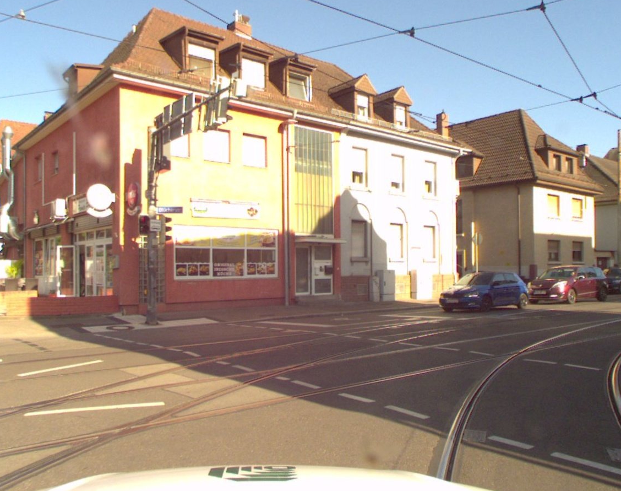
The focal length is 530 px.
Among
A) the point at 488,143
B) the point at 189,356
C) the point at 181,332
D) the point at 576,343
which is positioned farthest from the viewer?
the point at 488,143

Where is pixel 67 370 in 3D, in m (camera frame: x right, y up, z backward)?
(-3.70, -1.86, -7.61)

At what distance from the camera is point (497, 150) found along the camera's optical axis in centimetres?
3885

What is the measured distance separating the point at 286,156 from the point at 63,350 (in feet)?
42.6

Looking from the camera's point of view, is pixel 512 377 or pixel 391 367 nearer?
pixel 512 377

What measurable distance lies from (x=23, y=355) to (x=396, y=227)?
19.5 meters

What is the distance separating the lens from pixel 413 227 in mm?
26679

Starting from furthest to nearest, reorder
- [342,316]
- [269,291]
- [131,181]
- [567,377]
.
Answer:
[269,291]
[342,316]
[131,181]
[567,377]

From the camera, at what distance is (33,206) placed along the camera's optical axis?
23.9 metres

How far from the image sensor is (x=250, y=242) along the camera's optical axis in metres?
19.9

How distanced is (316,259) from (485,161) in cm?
2120

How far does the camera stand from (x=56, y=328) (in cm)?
1386

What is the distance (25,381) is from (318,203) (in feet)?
54.1

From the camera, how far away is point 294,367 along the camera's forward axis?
8245mm

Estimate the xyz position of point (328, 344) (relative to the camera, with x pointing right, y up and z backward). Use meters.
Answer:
(0.29, -1.93, -10.57)

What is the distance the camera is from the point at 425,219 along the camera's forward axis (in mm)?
27508

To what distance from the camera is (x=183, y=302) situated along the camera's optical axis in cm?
1776

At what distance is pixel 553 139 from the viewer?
3832 centimetres

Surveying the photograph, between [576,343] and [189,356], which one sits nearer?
[189,356]

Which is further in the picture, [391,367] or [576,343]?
[576,343]

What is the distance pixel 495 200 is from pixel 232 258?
2056 cm

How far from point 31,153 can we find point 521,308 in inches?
874

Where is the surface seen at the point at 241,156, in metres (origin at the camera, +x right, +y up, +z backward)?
(-2.67, 3.22, -19.68)
